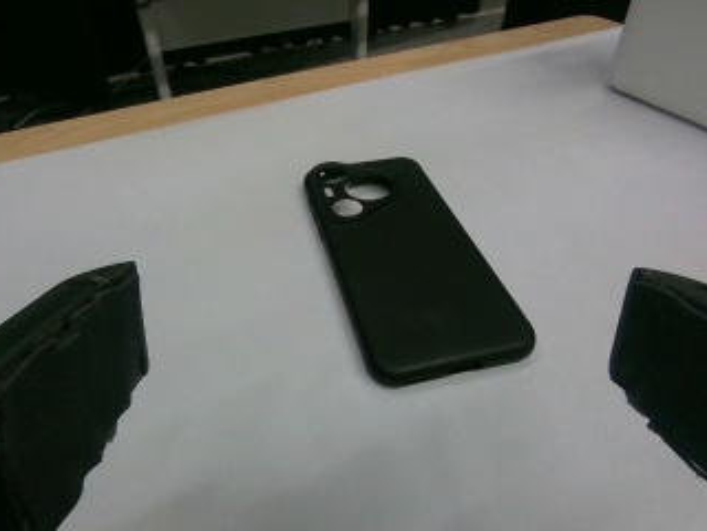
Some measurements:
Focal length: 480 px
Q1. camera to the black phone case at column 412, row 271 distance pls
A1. Approximately 241 mm.

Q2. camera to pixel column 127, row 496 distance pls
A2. Approximately 165 mm.

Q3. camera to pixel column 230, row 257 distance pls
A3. Approximately 257 mm.

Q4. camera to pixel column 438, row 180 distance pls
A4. Approximately 317 mm.

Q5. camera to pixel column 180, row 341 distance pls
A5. Approximately 215 mm.

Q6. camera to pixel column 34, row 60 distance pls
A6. Approximately 1488 mm.

